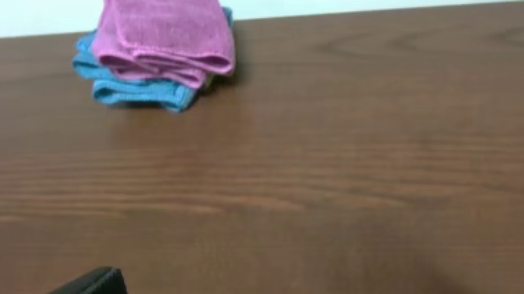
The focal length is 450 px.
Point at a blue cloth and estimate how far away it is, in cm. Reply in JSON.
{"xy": [114, 91], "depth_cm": 43.6}
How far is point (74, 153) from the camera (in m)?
0.41
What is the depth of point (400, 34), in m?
0.55
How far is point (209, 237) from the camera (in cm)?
31.7
